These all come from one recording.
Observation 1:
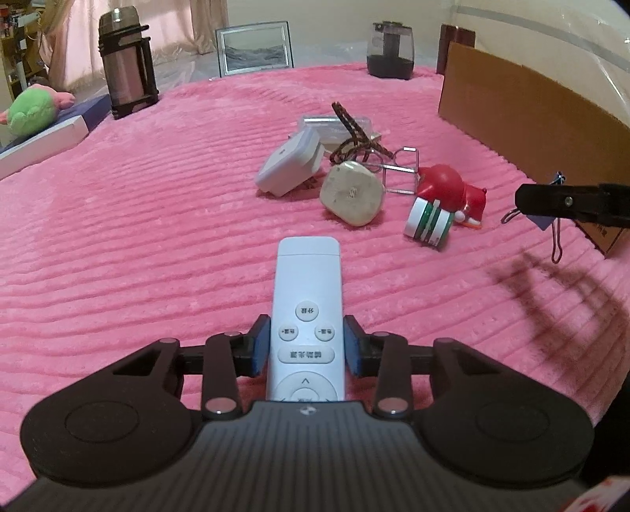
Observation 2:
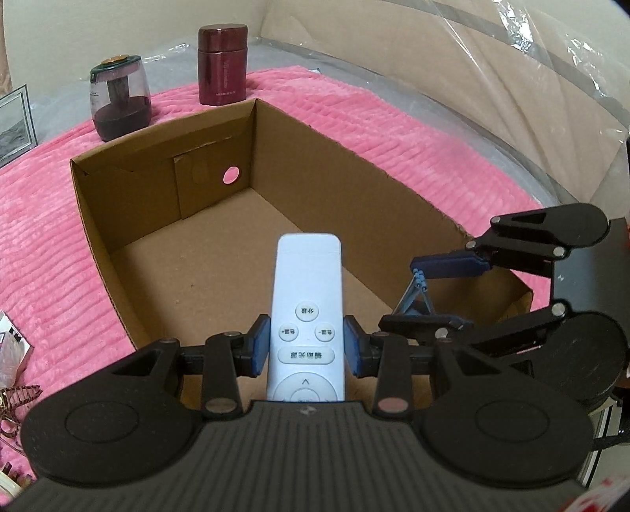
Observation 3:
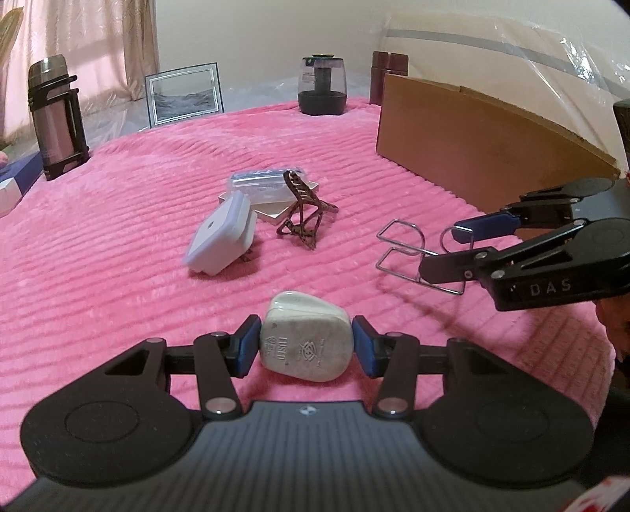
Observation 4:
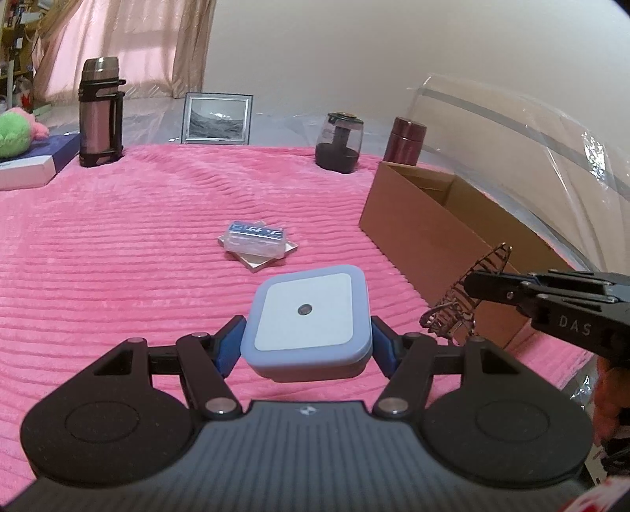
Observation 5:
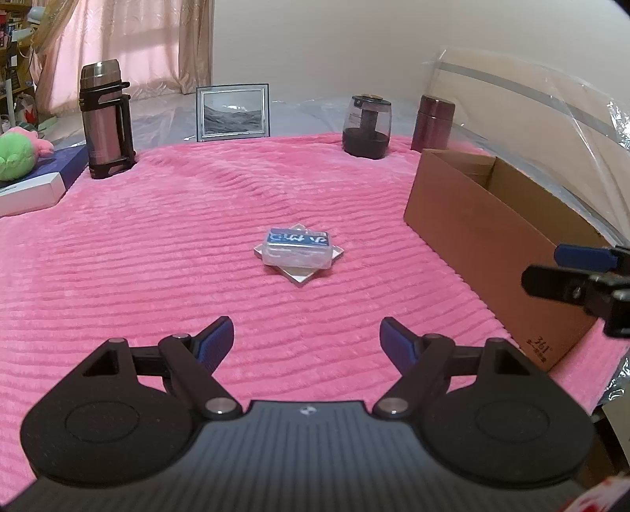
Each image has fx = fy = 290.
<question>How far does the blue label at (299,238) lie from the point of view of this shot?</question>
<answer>~14 in</answer>
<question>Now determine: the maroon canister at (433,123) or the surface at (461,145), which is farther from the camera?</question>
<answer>the surface at (461,145)</answer>
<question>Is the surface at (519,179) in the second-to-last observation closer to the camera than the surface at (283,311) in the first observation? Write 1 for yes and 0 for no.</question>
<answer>0</answer>
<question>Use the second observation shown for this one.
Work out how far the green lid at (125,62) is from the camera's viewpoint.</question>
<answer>~15 in</answer>
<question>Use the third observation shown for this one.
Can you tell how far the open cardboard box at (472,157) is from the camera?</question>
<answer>~11 in</answer>
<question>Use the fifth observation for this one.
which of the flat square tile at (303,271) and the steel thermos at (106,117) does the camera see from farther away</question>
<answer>the steel thermos</answer>
